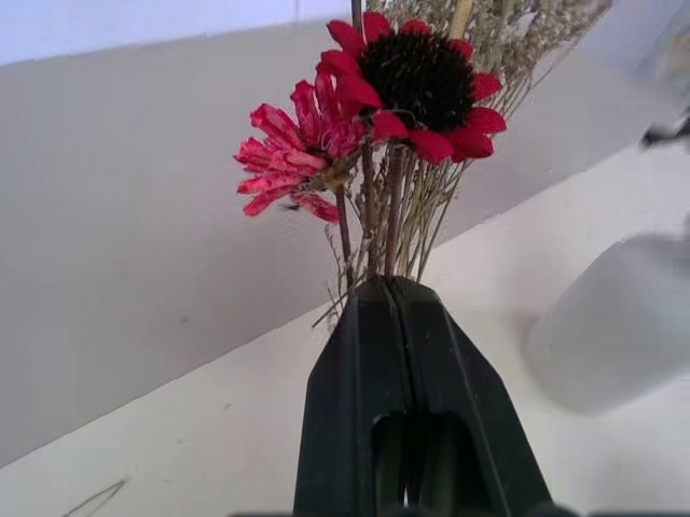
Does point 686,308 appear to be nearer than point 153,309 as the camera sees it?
Yes

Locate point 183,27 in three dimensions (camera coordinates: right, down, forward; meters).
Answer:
(-0.190, -0.276, 0.498)

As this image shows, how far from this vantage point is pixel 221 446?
233 mm

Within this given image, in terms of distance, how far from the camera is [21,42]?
0.43m

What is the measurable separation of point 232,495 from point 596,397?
224 mm

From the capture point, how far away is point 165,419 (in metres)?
0.24

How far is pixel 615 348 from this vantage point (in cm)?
22.8

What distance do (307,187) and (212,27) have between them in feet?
1.66

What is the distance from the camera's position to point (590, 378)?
25.2cm

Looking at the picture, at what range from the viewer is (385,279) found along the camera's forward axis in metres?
0.10

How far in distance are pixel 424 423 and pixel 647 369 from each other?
23.1 centimetres

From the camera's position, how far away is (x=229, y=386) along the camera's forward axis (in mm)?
254

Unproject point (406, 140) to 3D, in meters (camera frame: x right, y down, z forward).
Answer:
(0.013, -0.026, 0.092)

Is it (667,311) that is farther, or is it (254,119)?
(667,311)

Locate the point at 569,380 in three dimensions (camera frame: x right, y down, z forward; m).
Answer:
(0.141, 0.076, 0.263)

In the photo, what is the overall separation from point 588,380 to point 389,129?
0.24 metres

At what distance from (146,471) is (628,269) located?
0.889 feet

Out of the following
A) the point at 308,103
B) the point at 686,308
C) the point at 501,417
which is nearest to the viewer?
the point at 501,417

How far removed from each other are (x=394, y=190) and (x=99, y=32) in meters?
0.51

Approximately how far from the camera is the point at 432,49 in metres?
0.09

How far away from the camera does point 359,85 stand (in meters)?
0.09

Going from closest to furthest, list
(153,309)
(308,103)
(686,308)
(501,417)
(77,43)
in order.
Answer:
(501,417)
(308,103)
(686,308)
(153,309)
(77,43)

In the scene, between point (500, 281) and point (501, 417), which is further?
point (500, 281)
